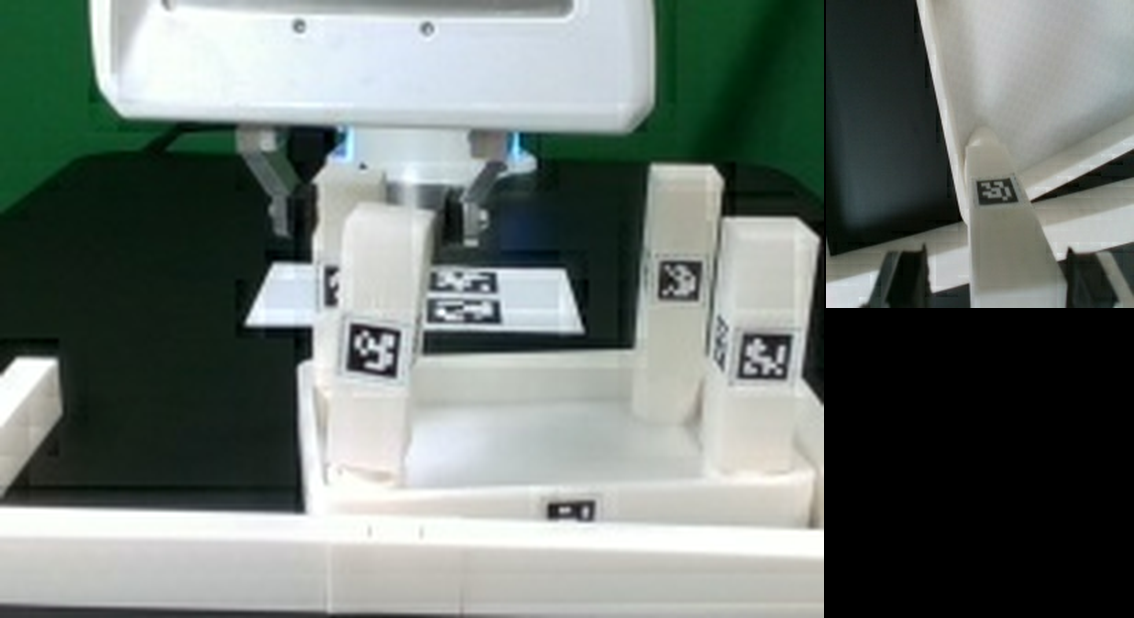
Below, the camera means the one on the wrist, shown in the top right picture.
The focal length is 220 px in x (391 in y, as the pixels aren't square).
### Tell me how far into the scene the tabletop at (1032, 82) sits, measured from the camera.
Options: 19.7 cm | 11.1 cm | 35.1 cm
19.7 cm

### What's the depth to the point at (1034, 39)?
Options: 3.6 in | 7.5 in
7.5 in

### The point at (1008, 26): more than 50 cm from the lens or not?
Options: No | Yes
No

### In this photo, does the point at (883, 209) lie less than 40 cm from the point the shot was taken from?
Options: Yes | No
Yes

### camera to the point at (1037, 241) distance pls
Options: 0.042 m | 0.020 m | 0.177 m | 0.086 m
0.086 m

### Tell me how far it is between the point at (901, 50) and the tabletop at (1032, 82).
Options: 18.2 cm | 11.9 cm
11.9 cm

